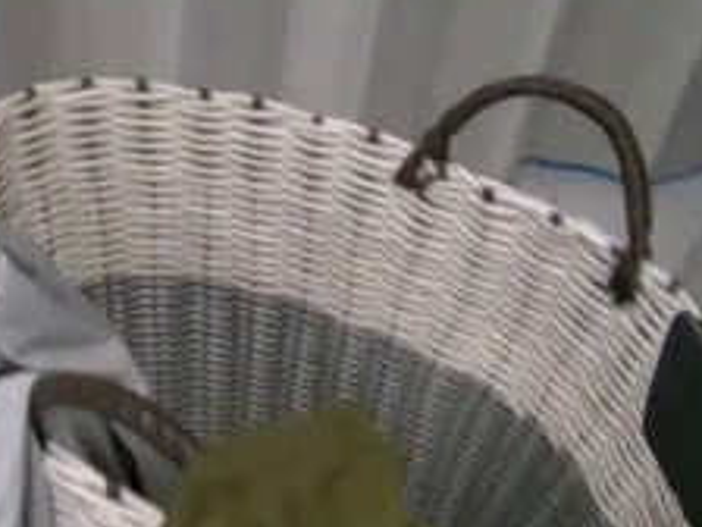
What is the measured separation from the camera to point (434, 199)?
60.7cm

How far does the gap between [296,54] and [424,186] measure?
680 millimetres

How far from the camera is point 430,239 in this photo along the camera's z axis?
2.044 feet

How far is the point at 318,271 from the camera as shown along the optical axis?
0.68m

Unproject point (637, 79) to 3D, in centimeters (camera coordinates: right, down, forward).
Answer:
(34.4, -22.1, 134.8)

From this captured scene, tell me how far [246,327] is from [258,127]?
16.1cm

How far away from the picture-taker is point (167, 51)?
1.18 metres

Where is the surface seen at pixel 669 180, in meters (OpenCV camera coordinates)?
(0.421, -0.107, 1.475)

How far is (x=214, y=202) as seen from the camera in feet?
2.20

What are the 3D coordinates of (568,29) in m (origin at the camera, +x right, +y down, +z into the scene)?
(0.244, -0.267, 1.267)

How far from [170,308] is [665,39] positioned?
823 mm

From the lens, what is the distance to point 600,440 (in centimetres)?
60.3

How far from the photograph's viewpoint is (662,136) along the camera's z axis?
1.42 meters

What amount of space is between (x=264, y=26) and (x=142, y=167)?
59.4 cm

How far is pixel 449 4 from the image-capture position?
1220mm

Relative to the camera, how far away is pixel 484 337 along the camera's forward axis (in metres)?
0.64
